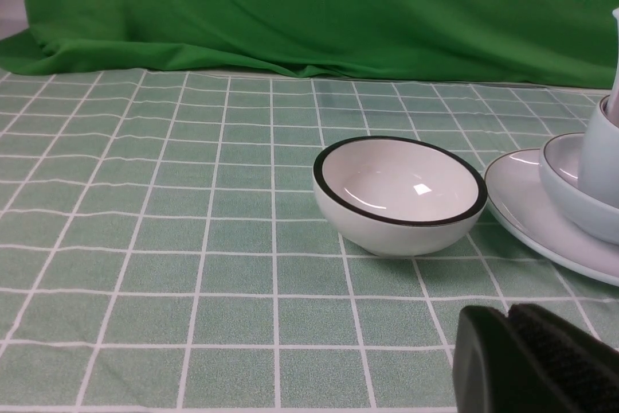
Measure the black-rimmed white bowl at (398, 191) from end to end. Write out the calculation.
Real size ≈ 10.7 cm
Endpoints: (314, 196), (486, 196)
Size in pixels = 486 - 314 = 172 px
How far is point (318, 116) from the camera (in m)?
0.530
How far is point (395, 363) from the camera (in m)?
0.278
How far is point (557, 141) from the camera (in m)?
0.407
